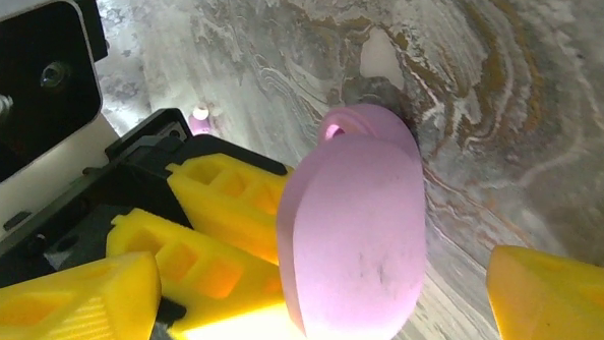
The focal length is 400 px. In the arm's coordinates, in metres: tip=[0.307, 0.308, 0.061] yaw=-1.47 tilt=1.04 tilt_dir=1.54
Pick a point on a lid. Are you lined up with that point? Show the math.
Lid: at (349, 209)
Going straight down, the gripper lands at: (367, 249)
Error right in the picture ~ -0.001 m
Error up in the picture ~ 0.013 m
Picture right, in the arm's axes = (cos(yaw), sin(yaw)) = (cos(-1.47), sin(-1.47)) = (0.101, -0.995)
Picture up, in the arm's axes = (-sin(yaw), cos(yaw)) = (0.995, 0.101)
Move = error right * picture right + error up * picture up = -0.001 * (0.101, -0.995) + 0.013 * (0.995, 0.101) = (0.013, 0.002) m
Goal = tip + move = (0.307, 0.308) + (0.013, 0.002) = (0.320, 0.310) m
Length of the move = sqrt(0.013**2 + 0.002**2) = 0.013 m
Lined up (within 0.02 m)? 0.013 < 0.02, so yes
